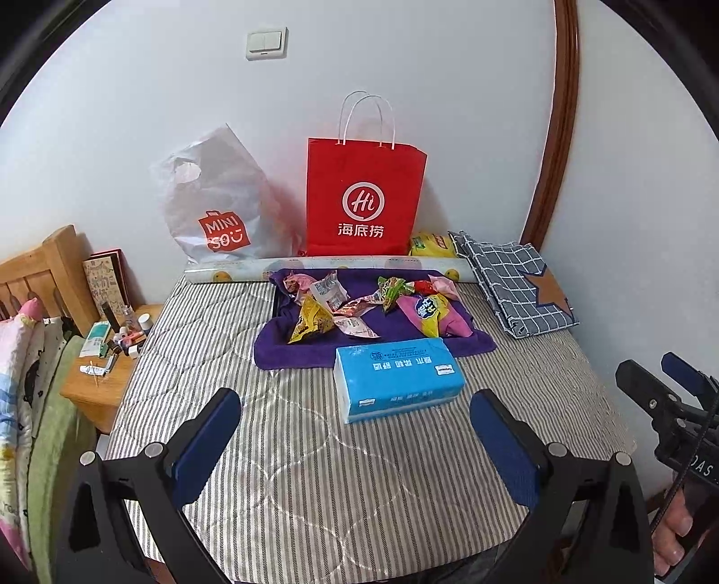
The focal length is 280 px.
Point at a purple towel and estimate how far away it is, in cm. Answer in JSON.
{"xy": [273, 353], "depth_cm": 37.3}
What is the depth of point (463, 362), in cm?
43.1
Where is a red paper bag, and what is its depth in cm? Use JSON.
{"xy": [363, 187], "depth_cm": 50.5}
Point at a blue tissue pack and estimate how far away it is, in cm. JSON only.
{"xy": [380, 380], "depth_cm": 32.0}
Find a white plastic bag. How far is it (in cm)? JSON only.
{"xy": [220, 210], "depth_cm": 44.3}
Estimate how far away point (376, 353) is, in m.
0.351
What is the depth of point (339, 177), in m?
0.487
